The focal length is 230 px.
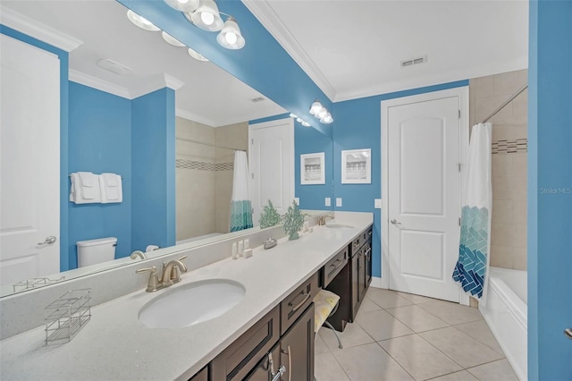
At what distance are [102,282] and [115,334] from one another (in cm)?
28

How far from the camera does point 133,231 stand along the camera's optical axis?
0.97 metres

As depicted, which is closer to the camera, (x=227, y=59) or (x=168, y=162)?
(x=168, y=162)

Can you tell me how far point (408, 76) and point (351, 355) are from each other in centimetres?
288

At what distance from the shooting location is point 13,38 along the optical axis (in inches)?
25.6

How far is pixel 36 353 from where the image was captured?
0.61m

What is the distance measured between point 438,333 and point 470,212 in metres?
1.18

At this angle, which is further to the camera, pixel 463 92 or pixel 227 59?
pixel 463 92

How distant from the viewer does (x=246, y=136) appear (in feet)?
5.42

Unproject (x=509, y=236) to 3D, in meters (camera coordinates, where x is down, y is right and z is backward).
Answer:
(0.47, 2.29, -2.37)

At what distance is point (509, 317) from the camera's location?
1.71 metres

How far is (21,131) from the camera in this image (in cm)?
67

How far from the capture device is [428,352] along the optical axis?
1779 mm

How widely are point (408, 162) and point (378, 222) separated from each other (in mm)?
818

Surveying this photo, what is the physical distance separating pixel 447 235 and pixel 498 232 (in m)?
0.45

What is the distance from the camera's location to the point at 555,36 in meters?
0.90

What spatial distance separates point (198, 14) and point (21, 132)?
2.97ft

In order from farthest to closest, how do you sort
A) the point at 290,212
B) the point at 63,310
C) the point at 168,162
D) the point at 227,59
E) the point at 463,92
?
1. the point at 463,92
2. the point at 290,212
3. the point at 227,59
4. the point at 168,162
5. the point at 63,310

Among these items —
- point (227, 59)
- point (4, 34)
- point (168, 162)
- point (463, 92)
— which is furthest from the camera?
point (463, 92)

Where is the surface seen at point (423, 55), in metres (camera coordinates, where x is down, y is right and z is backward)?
(-1.32, 1.34, -2.27)

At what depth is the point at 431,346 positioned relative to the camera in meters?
1.85

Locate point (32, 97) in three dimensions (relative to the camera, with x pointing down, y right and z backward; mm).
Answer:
(-277, -752, -686)

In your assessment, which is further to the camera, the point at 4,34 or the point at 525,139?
the point at 525,139
